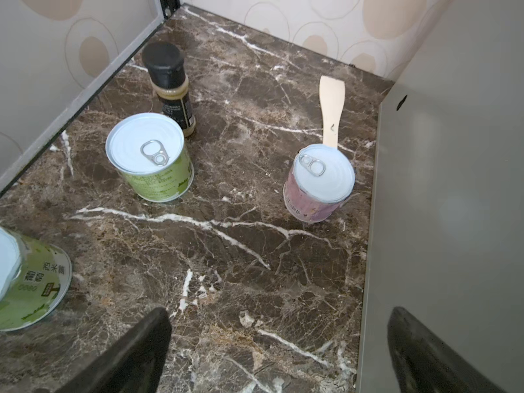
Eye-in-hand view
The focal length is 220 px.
Q: To reach the wooden spatula, how far do I go left or right, up or down, forward or back?
A: right: 4.2 in, up: 3.0 in and forward: 15.5 in
Q: Gripper-to-green can seen at column 145, row 145 alignment offset, please.
A: left: 5.4 in and up: 1.1 in
Q: Which way to the pink can seen at column 320, row 182 from the tool tip, left or right?
A: right
